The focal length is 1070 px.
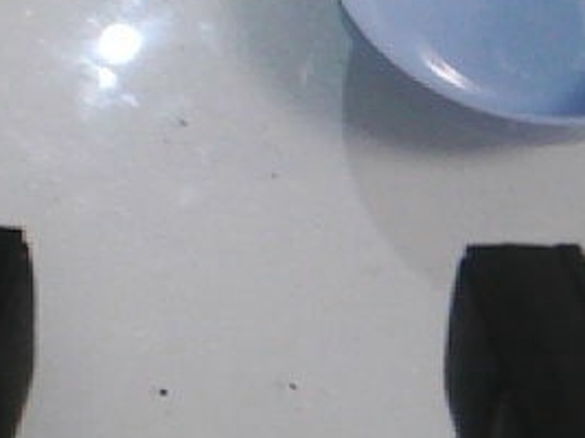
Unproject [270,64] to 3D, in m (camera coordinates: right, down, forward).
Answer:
(-0.007, -0.053, 0.369)

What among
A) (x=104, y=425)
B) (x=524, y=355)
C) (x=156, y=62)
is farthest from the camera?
(x=156, y=62)

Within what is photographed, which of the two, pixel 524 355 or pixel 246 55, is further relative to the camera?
pixel 246 55

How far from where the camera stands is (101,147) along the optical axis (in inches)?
13.96

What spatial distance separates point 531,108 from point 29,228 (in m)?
0.170

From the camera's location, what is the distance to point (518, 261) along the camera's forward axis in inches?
4.34

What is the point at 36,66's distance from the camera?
36.5 centimetres

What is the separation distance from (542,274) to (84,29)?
28.9cm

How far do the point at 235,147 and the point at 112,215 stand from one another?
0.151ft

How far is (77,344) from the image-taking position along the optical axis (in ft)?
1.085

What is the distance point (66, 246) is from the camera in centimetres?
34.2

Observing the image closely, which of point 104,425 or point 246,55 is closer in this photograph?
point 104,425

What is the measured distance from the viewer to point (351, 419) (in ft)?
1.070

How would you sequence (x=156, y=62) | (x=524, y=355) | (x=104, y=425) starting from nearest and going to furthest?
1. (x=524, y=355)
2. (x=104, y=425)
3. (x=156, y=62)

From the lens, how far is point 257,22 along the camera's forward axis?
37.5 centimetres

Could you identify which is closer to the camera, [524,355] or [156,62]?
[524,355]

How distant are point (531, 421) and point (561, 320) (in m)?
0.015

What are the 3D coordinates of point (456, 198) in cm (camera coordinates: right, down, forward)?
(5.3, -0.7, 35.3)

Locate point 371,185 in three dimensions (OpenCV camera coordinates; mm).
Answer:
(26, -11, 353)

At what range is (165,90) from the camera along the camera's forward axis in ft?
1.192

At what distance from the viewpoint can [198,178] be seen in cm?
35.2

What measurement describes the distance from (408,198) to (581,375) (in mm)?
259
